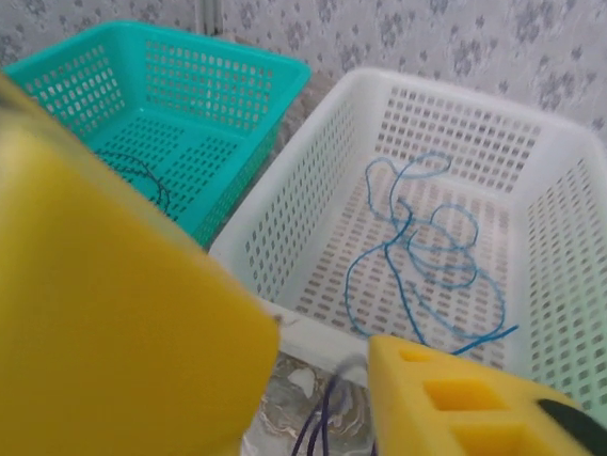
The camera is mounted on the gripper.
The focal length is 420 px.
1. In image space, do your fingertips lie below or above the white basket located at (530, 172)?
Below.
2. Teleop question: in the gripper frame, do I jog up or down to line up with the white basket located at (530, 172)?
Down.
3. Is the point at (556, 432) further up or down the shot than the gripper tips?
Down.
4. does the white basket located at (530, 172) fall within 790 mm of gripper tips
Yep.
